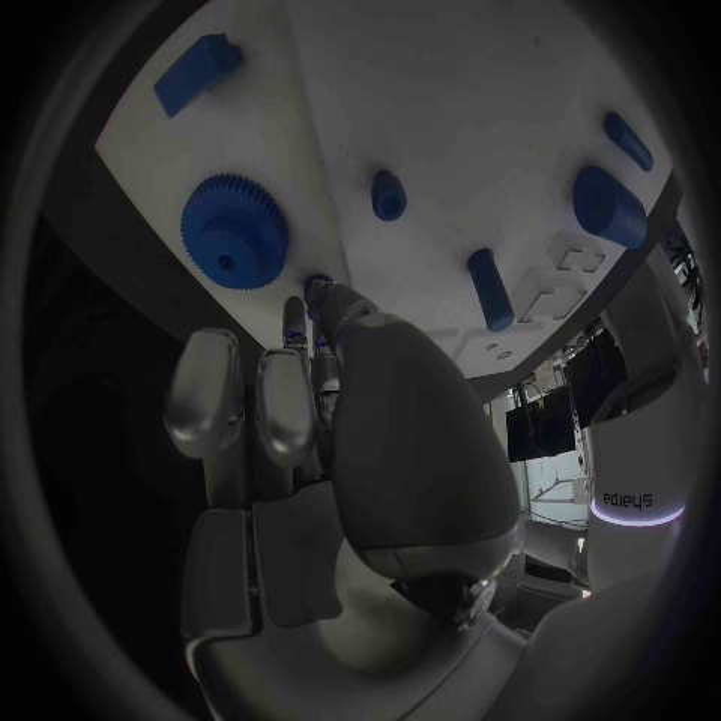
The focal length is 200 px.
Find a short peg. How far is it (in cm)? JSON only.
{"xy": [388, 194], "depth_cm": 6.2}
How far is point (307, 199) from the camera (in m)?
0.087
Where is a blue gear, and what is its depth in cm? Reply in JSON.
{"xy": [233, 226], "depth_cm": 7.6}
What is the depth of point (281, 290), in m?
0.141
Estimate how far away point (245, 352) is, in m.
0.215
